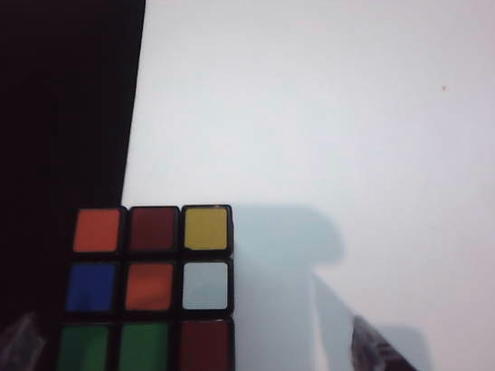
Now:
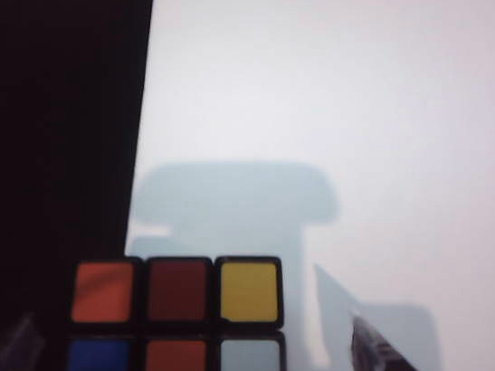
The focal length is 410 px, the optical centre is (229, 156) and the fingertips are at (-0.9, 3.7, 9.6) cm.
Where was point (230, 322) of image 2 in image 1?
[191, 250]
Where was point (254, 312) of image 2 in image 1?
[209, 243]
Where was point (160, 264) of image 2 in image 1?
[140, 211]
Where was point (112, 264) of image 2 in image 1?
[104, 211]
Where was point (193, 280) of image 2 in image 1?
[164, 221]
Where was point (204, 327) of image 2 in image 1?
[172, 253]
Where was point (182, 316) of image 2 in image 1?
[155, 246]
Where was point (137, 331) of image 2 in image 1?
[121, 259]
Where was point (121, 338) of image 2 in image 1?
[109, 263]
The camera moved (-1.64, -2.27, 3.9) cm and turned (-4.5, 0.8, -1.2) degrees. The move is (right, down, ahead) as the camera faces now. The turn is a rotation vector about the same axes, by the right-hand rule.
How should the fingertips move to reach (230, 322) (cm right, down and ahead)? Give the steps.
Same point in image 1: (191, 250)
Lens distortion: small
Corrected for the turn = (191, 250) rotated by (4.5, -0.8, 1.2) degrees = (184, 216)
Shift in y = 216 − 322 = -106 px
Pixels from centre = 216 − 156 = 60 px
Depth = (focal length × move down − pixels from centre × move ahead) ÷ shift = (410 × (-2.27) − 60 × 3.9) ÷ (-106) = (-930.7 − 234) ÷ (-106) = -1164.7 ÷ (-106) = 11.0 cm
Right of the camera = (x − centre x) × depth ÷ focal length = (230 − 229) × 11.0 ÷ 410 = 0.0 cm
Down from the camera = (y − centre y) × depth ÷ focal length = (322 − 156) × 11.0 ÷ 410 = 4.5 cm
From the fingertips = (right, down, depth) − fingertips = (0.0, 4.5, 11.0) − (-0.9, 3.7, 9.6) = (0.9, 0.8, 1.4) cm
Between the fingers? maybe
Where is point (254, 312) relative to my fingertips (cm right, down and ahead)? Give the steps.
Same point in image 1: (209, 243)
Lens distortion: small
Corrected for the turn = (209, 243) rotated by (4.5, -0.8, 1.2) degrees = (202, 209)
Shift in y = 209 − 312 = -103 px
Pixels from centre = 209 − 156 = 53 px
Depth = (focal length × move down − pixels from centre × move ahead) ÷ shift = (410 × (-2.27) − 53 × 3.9) ÷ (-103) = (-930.7 − 206.7) ÷ (-103) = -1137.4 ÷ (-103) = 11.0 cm
Right of the camera = (x − centre x) × depth ÷ focal length = (254 − 229) × 11.0 ÷ 410 = 0.7 cm
Down from the camera = (y − centre y) × depth ÷ focal length = (312 − 156) × 11.0 ÷ 410 = 4.2 cm
From the fingertips = (right, down, depth) − fingertips = (0.7, 4.2, 11.0) − (-0.9, 3.7, 9.6) = (1.6, 0.5, 1.4) cm
Between the fingers? maybe
